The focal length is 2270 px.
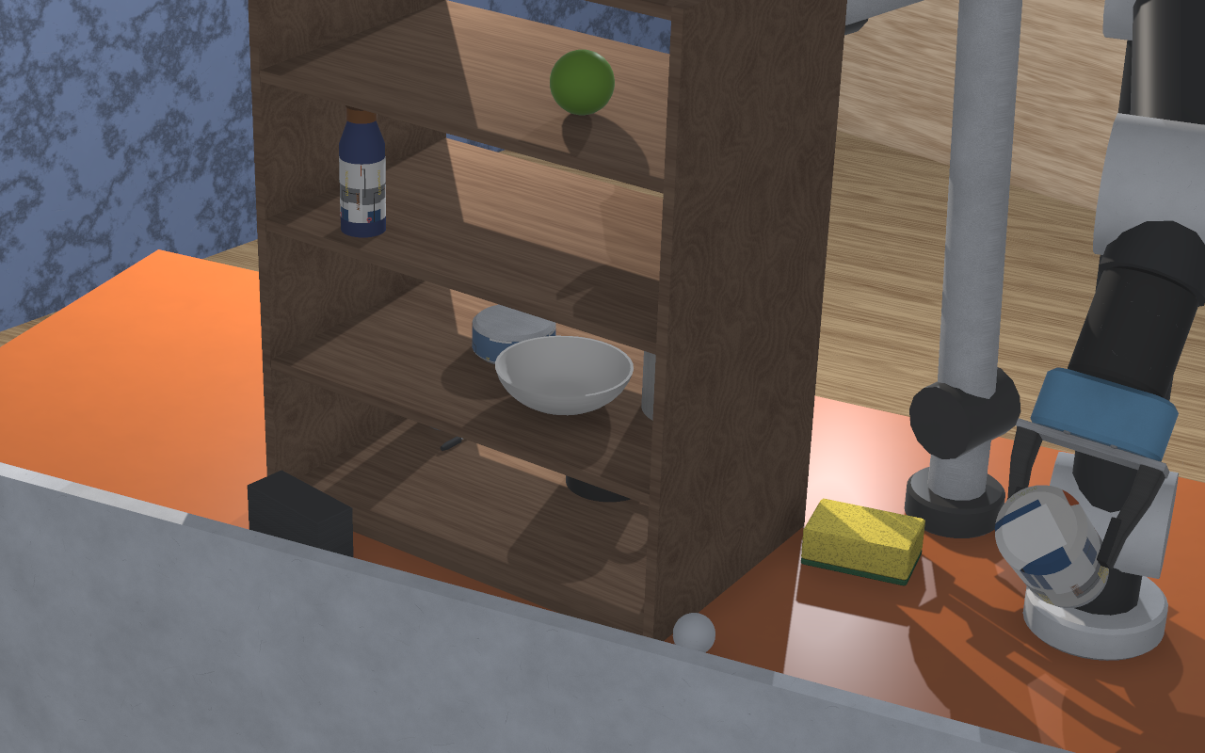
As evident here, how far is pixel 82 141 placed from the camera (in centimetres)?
468.0

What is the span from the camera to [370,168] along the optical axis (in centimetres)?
215.3

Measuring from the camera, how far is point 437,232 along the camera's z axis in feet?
7.214

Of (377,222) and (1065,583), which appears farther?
(377,222)

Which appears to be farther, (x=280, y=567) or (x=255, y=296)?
(x=255, y=296)

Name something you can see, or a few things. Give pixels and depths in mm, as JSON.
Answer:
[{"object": "ball", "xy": [582, 82], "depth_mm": 2026}, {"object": "bottle", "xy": [361, 175], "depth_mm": 2154}]

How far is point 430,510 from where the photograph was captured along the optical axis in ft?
7.635

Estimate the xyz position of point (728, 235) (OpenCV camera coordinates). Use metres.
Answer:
(0.112, -0.126, 2.026)

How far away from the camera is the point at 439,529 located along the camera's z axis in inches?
90.31

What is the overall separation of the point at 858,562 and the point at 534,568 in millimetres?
321

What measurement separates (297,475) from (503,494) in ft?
0.712

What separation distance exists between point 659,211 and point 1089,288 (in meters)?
2.963

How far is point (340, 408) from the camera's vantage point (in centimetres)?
240.6

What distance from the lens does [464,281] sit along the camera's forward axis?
209.8cm

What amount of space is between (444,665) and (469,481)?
452 millimetres

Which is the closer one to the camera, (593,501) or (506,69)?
(506,69)

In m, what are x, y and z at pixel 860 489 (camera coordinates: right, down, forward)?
(0.275, 0.121, 2.417)

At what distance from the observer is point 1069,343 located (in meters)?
4.788
